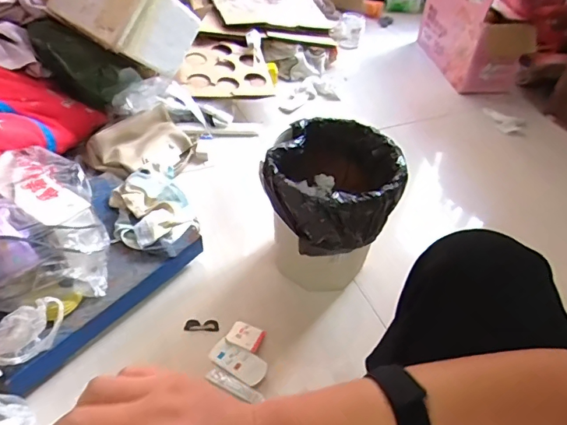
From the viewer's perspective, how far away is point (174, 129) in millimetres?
1202

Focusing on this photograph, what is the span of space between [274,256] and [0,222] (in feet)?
1.60

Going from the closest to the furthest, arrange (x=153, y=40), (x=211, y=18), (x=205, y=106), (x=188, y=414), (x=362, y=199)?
1. (x=188, y=414)
2. (x=362, y=199)
3. (x=153, y=40)
4. (x=205, y=106)
5. (x=211, y=18)

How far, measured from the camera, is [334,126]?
878 millimetres

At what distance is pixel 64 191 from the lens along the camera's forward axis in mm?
778

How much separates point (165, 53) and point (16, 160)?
408 mm

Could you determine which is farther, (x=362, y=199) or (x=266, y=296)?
(x=266, y=296)

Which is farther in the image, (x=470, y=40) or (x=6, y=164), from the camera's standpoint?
(x=470, y=40)

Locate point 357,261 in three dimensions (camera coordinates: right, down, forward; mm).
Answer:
(147, 97, 911)

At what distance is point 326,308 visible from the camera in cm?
92.6

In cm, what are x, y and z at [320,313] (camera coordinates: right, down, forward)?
(7.5, 20.6, 93.0)

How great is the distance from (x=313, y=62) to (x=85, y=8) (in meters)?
0.75

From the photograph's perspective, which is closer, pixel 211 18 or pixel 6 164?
pixel 6 164

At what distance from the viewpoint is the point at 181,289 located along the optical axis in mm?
912

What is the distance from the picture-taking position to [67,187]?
80.3 cm

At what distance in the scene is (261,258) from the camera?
0.94 metres

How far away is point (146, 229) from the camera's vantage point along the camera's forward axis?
0.87m

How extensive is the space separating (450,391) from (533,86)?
4.590 ft

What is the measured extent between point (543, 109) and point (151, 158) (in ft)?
3.98

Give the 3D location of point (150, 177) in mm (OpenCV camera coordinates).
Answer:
(-295, -77, 1012)

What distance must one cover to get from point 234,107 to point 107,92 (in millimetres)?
364

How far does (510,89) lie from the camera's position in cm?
128.0

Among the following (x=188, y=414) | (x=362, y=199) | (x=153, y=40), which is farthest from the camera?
(x=153, y=40)
